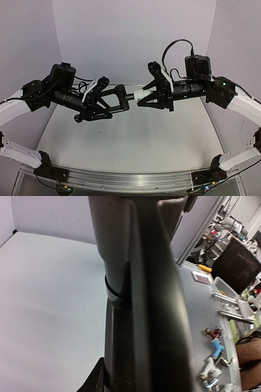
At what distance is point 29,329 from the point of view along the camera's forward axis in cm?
35.7

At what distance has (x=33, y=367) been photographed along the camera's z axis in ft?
0.973

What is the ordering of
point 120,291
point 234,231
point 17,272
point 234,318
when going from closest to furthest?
point 120,291 → point 17,272 → point 234,318 → point 234,231

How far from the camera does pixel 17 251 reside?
0.521m

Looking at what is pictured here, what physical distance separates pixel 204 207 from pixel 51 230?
811 millimetres

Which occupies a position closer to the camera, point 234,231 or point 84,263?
point 84,263

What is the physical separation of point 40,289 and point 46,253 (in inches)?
8.68

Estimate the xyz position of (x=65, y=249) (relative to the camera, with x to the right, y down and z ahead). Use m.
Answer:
(-0.303, -0.205, 0.618)

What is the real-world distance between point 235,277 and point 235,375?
3.731ft

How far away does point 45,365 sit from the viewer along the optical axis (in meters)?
0.312

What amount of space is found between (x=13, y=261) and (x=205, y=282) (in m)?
1.056

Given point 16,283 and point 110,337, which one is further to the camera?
point 16,283

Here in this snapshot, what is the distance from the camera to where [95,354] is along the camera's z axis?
0.382 metres

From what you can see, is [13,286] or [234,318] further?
[234,318]

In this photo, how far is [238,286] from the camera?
1165 millimetres

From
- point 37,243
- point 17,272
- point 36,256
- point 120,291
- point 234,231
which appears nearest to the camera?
point 120,291

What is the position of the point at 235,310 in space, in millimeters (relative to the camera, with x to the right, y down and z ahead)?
(689, 119, 696)

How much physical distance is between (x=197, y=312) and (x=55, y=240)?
80.8 centimetres

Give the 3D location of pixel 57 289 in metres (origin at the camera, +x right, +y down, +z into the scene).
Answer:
(-0.262, -0.007, 0.475)

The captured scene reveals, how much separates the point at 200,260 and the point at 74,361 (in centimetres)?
277.2

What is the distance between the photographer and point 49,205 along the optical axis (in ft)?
1.775

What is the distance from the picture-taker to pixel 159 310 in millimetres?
38

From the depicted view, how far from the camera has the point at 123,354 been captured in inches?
2.88
